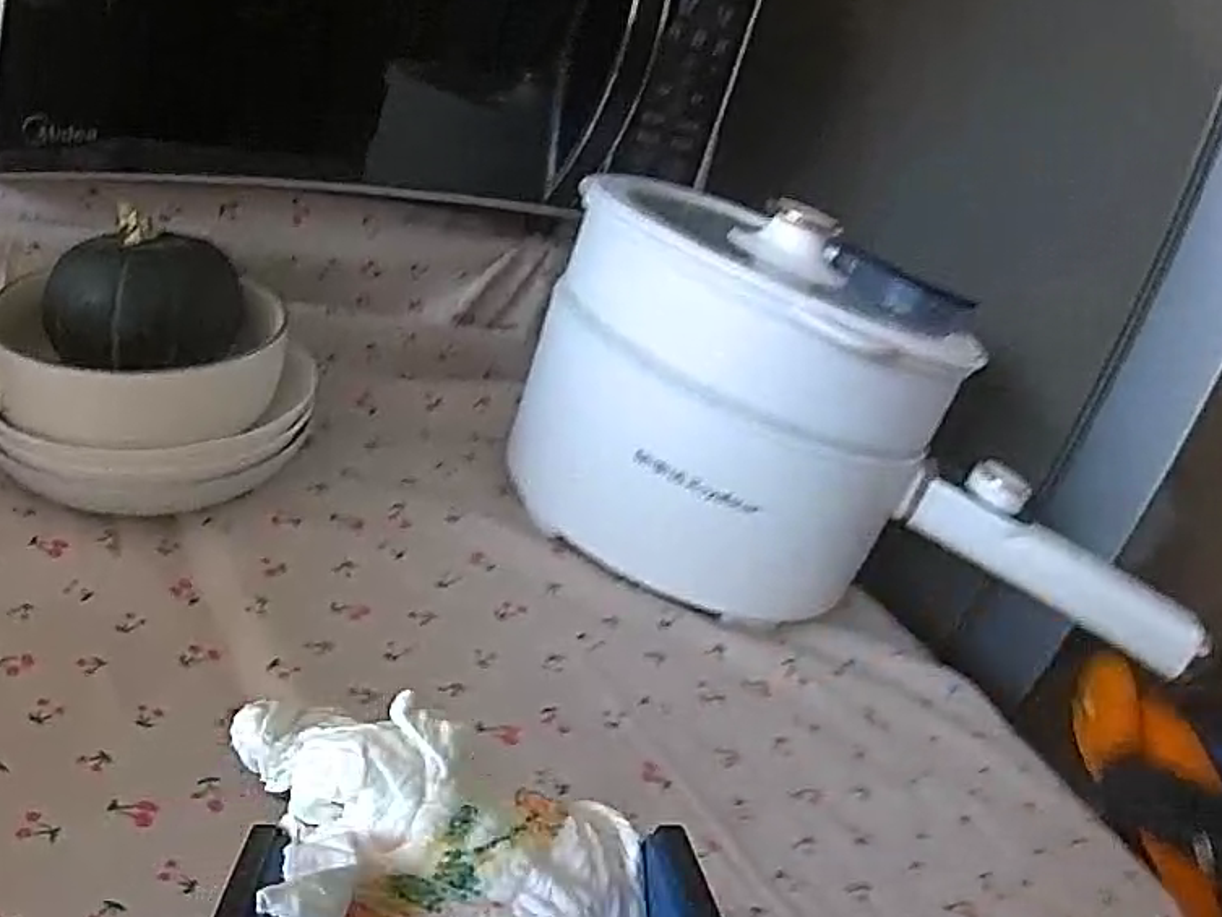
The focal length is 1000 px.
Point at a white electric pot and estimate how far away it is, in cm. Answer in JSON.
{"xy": [735, 429], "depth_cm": 44.1}
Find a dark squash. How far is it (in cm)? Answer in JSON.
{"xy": [141, 301], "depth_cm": 42.4}
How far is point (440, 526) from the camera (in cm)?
50.5
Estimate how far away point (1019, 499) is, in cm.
48.5
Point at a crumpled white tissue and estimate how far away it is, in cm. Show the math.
Position in the image: (460, 891)
Edge pixels: (284, 854), (638, 854)
Apparent size = 638 - 284 = 354 px
Physical size ~ 4.2 cm
Depth = focal length * physical size / apparent size = 1000 * 4.2 / 354 = 11.9 cm
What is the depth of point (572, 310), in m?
0.48
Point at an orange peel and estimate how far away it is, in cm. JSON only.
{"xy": [1133, 745], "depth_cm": 20.6}
